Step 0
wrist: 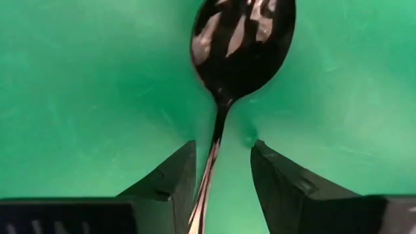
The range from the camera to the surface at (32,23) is 9.9 cm.
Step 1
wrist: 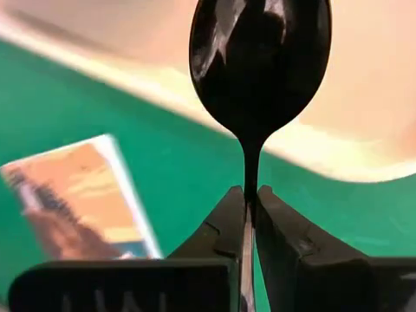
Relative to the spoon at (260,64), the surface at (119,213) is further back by 22.3 cm.
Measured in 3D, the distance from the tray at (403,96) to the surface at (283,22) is 15.0 cm.
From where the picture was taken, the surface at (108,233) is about 32.7 cm away.
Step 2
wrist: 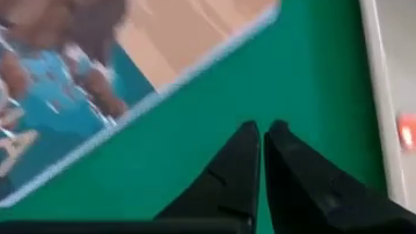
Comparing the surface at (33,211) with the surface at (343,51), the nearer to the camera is the surface at (33,211).
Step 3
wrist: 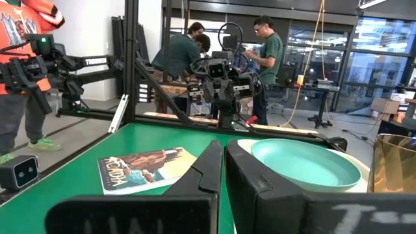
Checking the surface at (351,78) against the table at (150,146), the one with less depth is the table at (150,146).
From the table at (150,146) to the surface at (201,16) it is 464.7 cm.
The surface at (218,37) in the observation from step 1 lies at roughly 8.7 cm from the camera.
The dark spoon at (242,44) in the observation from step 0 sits 9.2 cm from the camera.
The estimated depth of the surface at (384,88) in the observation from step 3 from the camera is 471.2 cm.
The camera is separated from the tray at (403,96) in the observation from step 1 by 18.4 cm.
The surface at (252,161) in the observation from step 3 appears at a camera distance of 8.0 cm.
